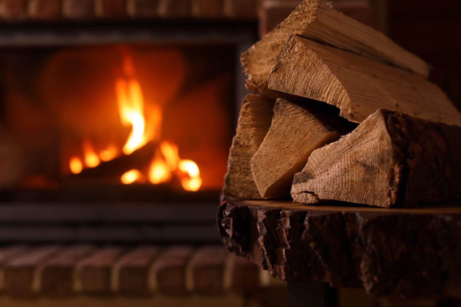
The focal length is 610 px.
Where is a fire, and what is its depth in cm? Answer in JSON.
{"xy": [140, 138], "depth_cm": 148.2}
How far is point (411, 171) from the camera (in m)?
0.782
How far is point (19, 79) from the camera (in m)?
1.501
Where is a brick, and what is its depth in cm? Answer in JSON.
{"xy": [171, 270], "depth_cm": 123.2}
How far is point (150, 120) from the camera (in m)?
1.490
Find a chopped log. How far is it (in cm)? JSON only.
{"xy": [247, 145], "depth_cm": 91.5}
